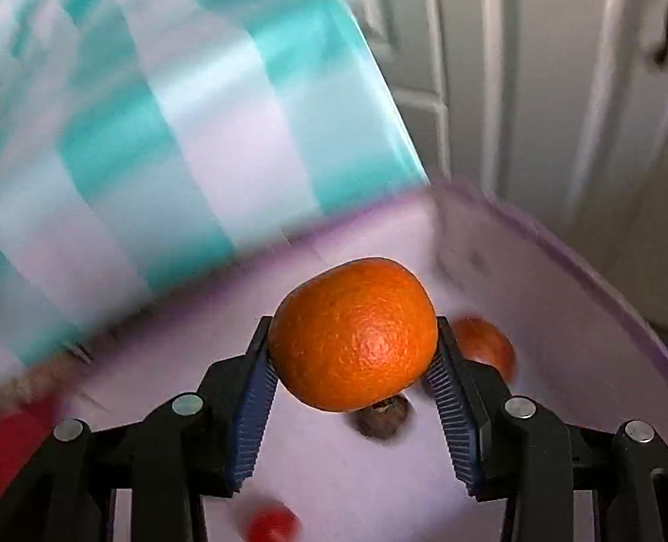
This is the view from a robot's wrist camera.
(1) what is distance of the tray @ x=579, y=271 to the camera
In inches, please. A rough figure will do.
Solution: 8 inches
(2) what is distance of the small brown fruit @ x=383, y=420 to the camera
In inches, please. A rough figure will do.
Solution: 11 inches
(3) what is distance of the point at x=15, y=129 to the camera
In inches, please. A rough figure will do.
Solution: 8 inches
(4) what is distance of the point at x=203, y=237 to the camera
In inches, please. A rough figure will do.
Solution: 9 inches
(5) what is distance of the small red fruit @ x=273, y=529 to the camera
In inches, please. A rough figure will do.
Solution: 9 inches
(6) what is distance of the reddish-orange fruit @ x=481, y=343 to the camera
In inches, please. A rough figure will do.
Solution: 10 inches
